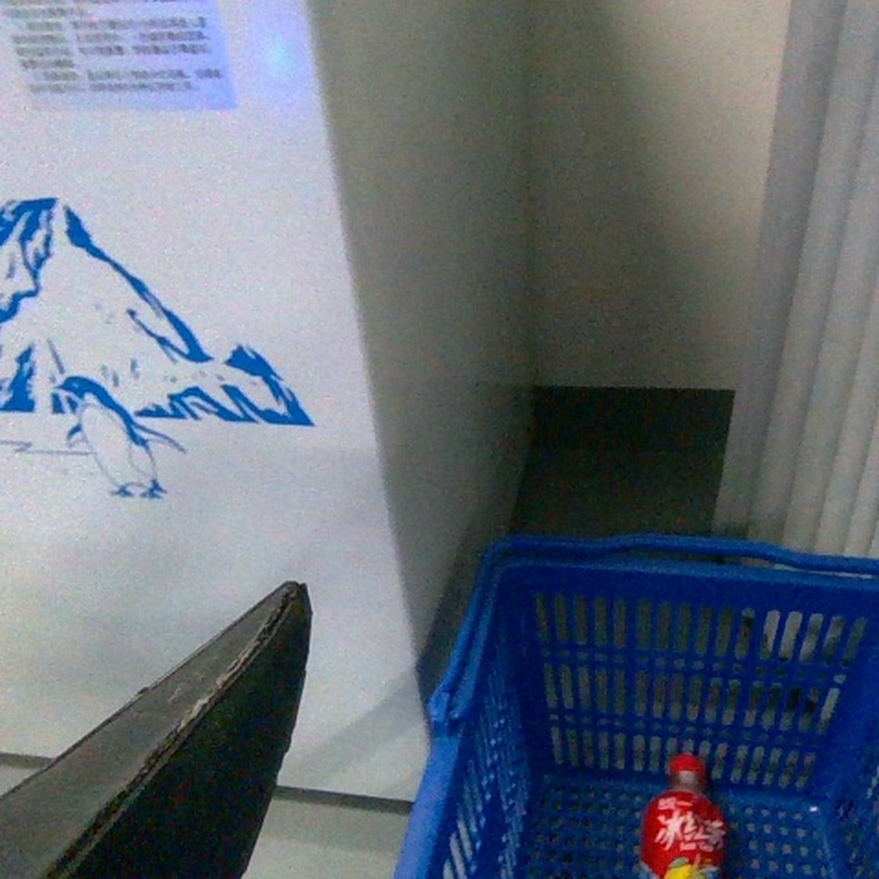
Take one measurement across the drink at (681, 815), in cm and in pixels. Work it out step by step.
Physical span ≈ 6.3 cm
Edge pixels: (643, 815), (722, 815)
Apparent span = 722 - 643 = 79 px
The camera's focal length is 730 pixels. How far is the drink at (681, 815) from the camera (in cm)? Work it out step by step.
Depth = focal length · physical span / apparent span = 730 · 6.3 / 79 = 58.2 cm
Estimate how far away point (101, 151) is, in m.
0.332
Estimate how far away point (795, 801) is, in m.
0.629
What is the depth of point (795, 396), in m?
0.679
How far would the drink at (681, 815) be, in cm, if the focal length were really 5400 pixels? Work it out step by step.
Depth = focal length · physical span / apparent span = 5400 · 6.3 / 79 = 430.6 cm
